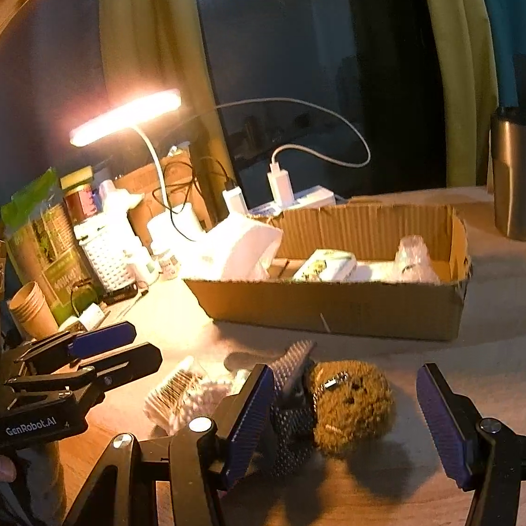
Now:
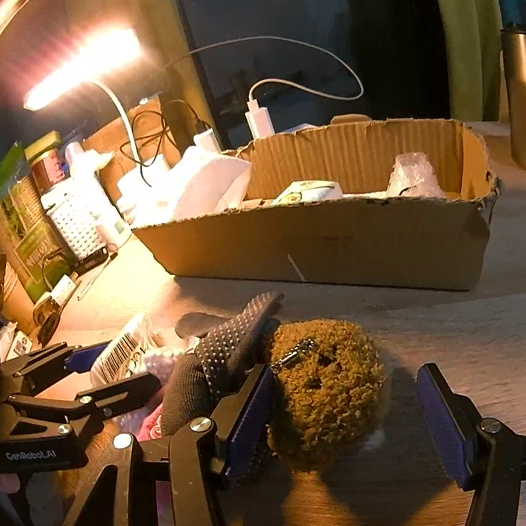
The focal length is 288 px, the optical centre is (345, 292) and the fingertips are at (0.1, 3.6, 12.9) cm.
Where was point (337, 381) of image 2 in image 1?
[364, 399]
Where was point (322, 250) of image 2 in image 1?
[347, 312]
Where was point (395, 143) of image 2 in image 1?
[399, 222]
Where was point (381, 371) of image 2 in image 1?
[391, 394]
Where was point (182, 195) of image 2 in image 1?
[229, 256]
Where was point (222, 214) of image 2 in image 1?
[274, 281]
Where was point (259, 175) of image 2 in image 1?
[287, 239]
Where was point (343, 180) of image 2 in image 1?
[357, 250]
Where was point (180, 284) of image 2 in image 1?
[219, 327]
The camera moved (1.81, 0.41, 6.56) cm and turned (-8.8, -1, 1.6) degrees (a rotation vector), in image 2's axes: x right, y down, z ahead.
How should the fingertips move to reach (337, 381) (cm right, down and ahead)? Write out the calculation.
In image 1: (364, 399)
Lens distortion: too large to triangulate
Depth by eye: about 10.8 cm
Right of the camera = (x - centre x) * depth / focal length = (337 - 345) * 10.8 / 288 = -0.3 cm
Down from the camera = (y - centre y) * depth / focal length = (381 - 292) * 10.8 / 288 = 3.3 cm
Offset = (right, down, depth) - fingertips = (-0.3, 3.3, 10.8) - (0.1, 3.6, 12.9) = (-0.4, -0.3, -2.1) cm
Between the fingers? yes
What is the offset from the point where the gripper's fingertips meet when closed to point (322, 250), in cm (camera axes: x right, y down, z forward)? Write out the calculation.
In image 1: (347, 312)
Lens distortion: small
Corrected for the turn = (347, 312) rotated by (8.8, 1, -1.6) degrees = (352, 268)
Parallax in x = 352 - 322 = 30 px
Pixels from centre = 352 - 345 = 7 px
Depth = (focal length * move right - pixels from centre * move ahead) / parallax = (288 * 1.81 - 7 * 6.56) / 30 = (521.28 - 45.92) / 30 = 475.36 / 30 = 15.8 cm
Right of the camera = (x - centre x) * depth / focal length = (322 - 345) * 15.8 / 288 = -1.3 cm
Down from the camera = (y - centre y) * depth / focal length = (250 - 292) * 15.8 / 288 = -2.3 cm
Offset = (right, down, depth) - fingertips = (-1.3, -2.3, 15.8) - (0.1, 3.6, 12.9) = (-1.4, -5.9, 2.9) cm
Between the fingers? no
